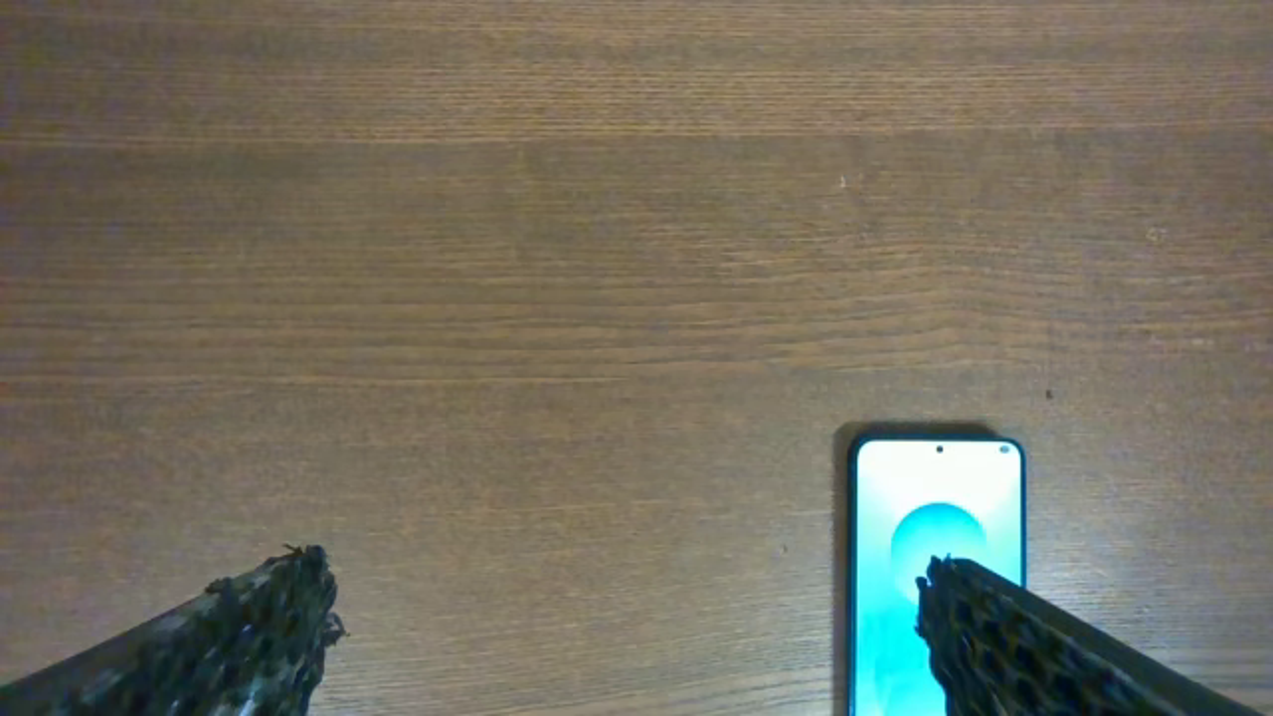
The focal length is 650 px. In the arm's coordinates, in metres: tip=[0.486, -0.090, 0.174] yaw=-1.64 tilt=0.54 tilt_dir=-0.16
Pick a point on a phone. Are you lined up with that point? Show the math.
Phone: pixel (935, 486)
Spot straight below the gripper: (612, 474)
Offset right in the picture ≈ 0.140 m
Offset up in the picture ≈ -0.004 m
Picture right, in the arm's axes = (cos(yaw), sin(yaw)) = (cos(-1.64), sin(-1.64)) = (-0.069, -0.998)
Picture up, in the arm's axes = (-sin(yaw), cos(yaw)) = (0.998, -0.069)
Move = offset right × picture right + offset up × picture up = 0.140 × (-0.069, -0.998) + (-0.004) × (0.998, -0.069) = (-0.014, -0.139) m
Target = tip + move = (0.486, -0.090) + (-0.014, -0.139) = (0.472, -0.229) m
Distance to move = √((-0.014)² + (-0.139)²) = 0.140 m
Lined up (within 0.02 m)? 0.140 ≥ 0.02, so no
